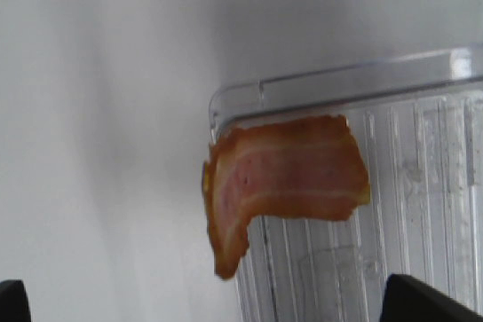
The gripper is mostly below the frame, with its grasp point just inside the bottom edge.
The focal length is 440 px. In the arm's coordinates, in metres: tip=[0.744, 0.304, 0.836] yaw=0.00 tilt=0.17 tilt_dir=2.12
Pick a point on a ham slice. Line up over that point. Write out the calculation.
Ham slice: at (298, 168)
Where the gripper would land: (219, 212)
Error right in the picture ≈ 0.038 m
Error up in the picture ≈ 0.025 m
Picture right, in the arm's axes = (cos(yaw), sin(yaw)) = (cos(0.00), sin(0.00)) = (1.000, 0.000)
Picture up, in the arm's axes = (-sin(yaw), cos(yaw)) = (0.000, 1.000)
Move = error right × picture right + error up × picture up = 0.038 × (1.000, 0.000) + 0.025 × (0.000, 1.000) = (0.038, 0.025) m
Target = tip + move = (0.744, 0.304) + (0.038, 0.025) = (0.782, 0.329) m
Distance to move = √(0.038² + 0.025²) = 0.045 m
Lined up to begin with (within 0.02 m)? 0.045 ≥ 0.02, so no
